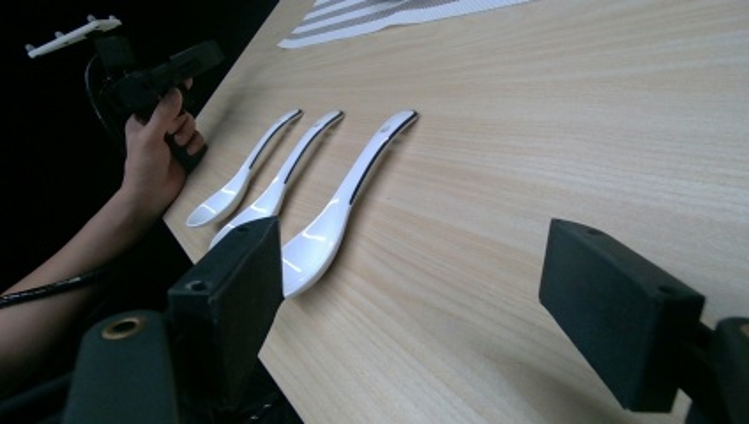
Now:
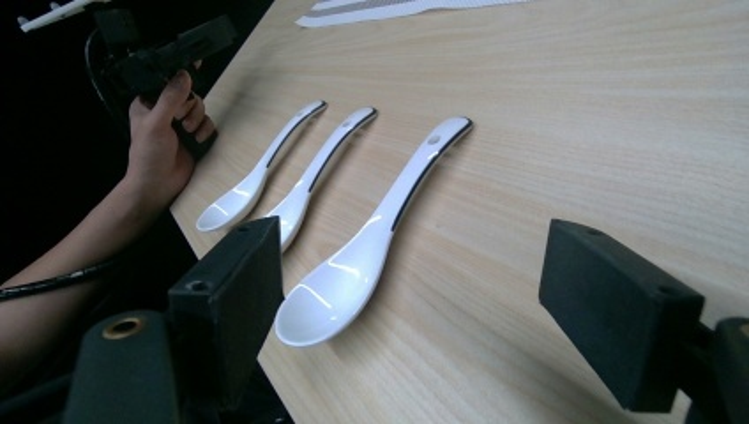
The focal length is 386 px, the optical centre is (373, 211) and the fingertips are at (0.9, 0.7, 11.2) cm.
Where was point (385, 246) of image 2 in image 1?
[345, 218]
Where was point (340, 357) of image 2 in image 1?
[308, 315]
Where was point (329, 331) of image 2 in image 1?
[295, 288]
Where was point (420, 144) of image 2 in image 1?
[374, 134]
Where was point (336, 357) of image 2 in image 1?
[305, 315]
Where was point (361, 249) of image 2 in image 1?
[324, 224]
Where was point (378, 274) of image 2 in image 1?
[338, 241]
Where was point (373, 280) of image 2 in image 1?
[334, 245]
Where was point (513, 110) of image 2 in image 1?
[449, 101]
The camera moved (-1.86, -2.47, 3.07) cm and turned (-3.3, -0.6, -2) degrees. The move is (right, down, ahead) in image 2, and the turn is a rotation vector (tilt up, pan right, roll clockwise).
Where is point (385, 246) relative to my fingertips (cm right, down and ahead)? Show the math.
Same point in image 1: (345, 218)
Lens distortion: small
Corrected for the turn = (345, 218) rotated by (3.3, 0.6, 2) degrees = (349, 195)
Shift in y = 195 − 246 = -51 px
Pixels from centre = 195 − 211 = -16 px
Depth = (focal length × move down − pixels from centre × move ahead) ÷ shift = (386 × (-2.47) − (-16) × 3.07) ÷ (-51) = (-953.42 − (-49.12)) ÷ (-51) = -904.3 ÷ (-51) = 17.7 cm
Right of the camera = (x − centre x) × depth ÷ focal length = (385 − 373) × 17.7 ÷ 386 = 0.6 cm
Down from the camera = (y − centre y) × depth ÷ focal length = (246 − 211) × 17.7 ÷ 386 = 1.6 cm
Offset = (right, down, depth) − fingertips = (0.6, 1.6, 17.7) − (0.9, 0.7, 11.2) = (-0.3, 0.9, 6.5) cm
Between the fingers? no
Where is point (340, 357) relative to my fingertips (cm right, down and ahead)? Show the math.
Same point in image 1: (308, 315)
Lens distortion: small
Corrected for the turn = (308, 315) rotated by (3.3, 0.6, 2) degrees = (310, 289)
Shift in y = 289 − 357 = -68 px
Pixels from centre = 289 − 211 = 78 px
Depth = (focal length × move down − pixels from centre × move ahead) ÷ shift = (386 × (-2.47) − 78 × 3.07) ÷ (-68) = (-953.42 − 239.46) ÷ (-68) = -1192.88 ÷ (-68) = 17.5 cm
Right of the camera = (x − centre x) × depth ÷ focal length = (340 − 373) × 17.5 ÷ 386 = -1.5 cm
Down from the camera = (y − centre y) × depth ÷ focal length = (357 − 211) × 17.5 ÷ 386 = 6.6 cm
Offset = (right, down, depth) − fingertips = (-1.5, 6.6, 17.5) − (0.9, 0.7, 11.2) = (-2.4, 5.9, 6.3) cm
Between the fingers? no
